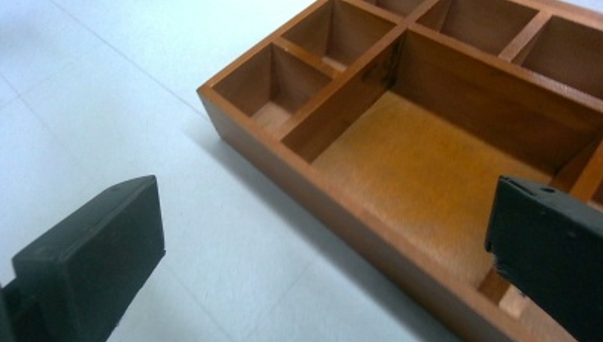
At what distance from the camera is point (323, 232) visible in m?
0.201

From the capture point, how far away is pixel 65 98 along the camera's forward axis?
283 millimetres

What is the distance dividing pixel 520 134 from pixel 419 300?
122mm

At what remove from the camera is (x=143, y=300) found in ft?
0.620

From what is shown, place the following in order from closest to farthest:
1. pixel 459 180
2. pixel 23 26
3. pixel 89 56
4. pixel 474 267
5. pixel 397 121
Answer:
pixel 474 267, pixel 459 180, pixel 397 121, pixel 89 56, pixel 23 26

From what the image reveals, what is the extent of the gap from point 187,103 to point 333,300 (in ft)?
0.624

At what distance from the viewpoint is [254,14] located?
1.060 feet

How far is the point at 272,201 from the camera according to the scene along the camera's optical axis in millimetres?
215

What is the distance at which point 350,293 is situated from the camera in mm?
182

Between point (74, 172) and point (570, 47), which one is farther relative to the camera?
point (74, 172)

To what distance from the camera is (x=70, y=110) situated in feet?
0.904

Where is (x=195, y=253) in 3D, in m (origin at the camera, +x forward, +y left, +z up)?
(0.201, 0.066, -0.051)

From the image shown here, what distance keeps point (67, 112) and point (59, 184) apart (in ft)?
0.246

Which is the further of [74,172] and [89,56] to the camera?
[89,56]

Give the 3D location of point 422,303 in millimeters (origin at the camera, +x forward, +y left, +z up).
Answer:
(170, -62, -68)

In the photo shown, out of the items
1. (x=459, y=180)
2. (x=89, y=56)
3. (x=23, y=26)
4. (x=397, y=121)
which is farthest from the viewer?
(x=23, y=26)

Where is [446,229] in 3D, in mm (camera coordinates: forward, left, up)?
(193, -85, -34)

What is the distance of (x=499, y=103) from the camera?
202mm

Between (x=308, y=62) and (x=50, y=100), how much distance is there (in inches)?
9.57

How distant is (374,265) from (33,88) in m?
0.337

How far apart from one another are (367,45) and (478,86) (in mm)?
85

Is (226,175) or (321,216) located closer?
(321,216)

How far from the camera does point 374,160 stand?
0.220 m
